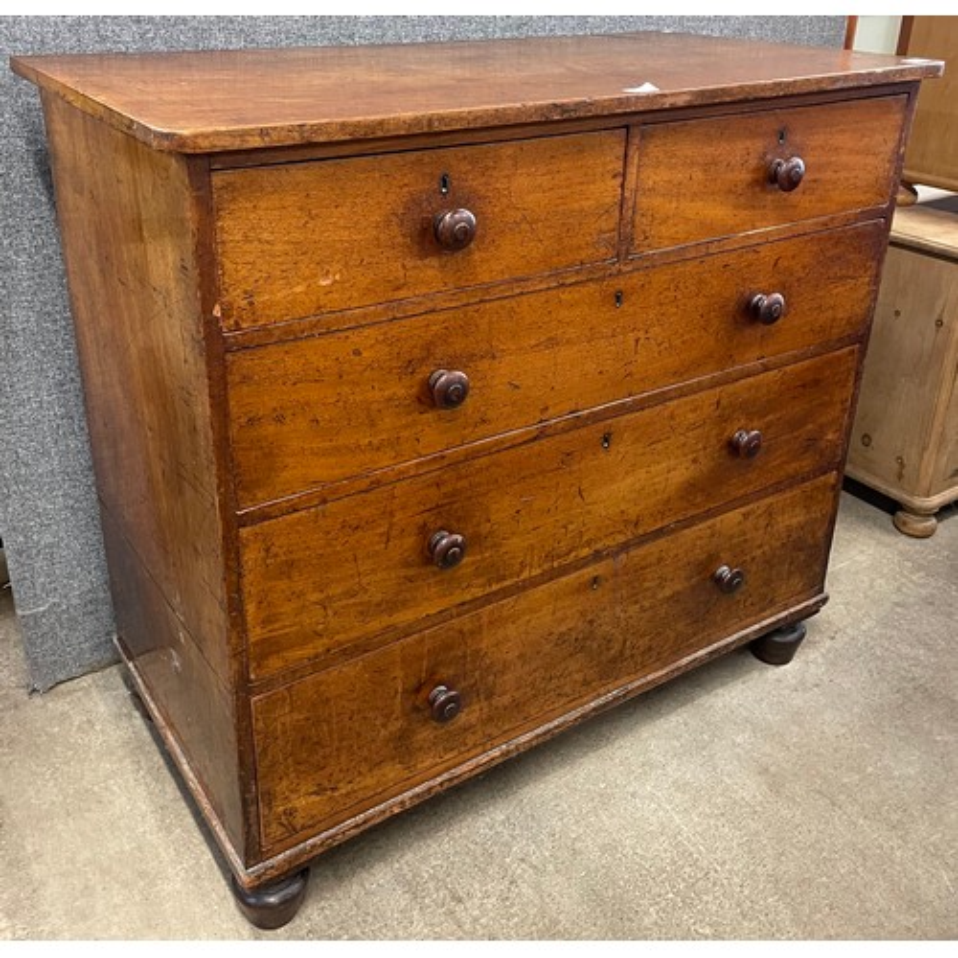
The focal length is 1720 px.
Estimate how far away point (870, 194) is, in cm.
251.7
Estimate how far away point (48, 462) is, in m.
2.651
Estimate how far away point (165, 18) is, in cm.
244.8
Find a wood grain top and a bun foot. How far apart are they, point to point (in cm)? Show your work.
Wood grain top: at (432, 87), depth ≈ 216.7 cm
Bun foot: at (273, 901), depth ≈ 235.7 cm
Gap across the image ≈ 109.8 cm
Depth gap = 235.7 - 216.7 = 19.0 cm
Straight-line distance = √(gap across the image² + depth gap²) = √(109.8² + 19.0²) = 111.4 cm
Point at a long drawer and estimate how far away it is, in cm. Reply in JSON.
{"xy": [531, 361], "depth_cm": 225.0}
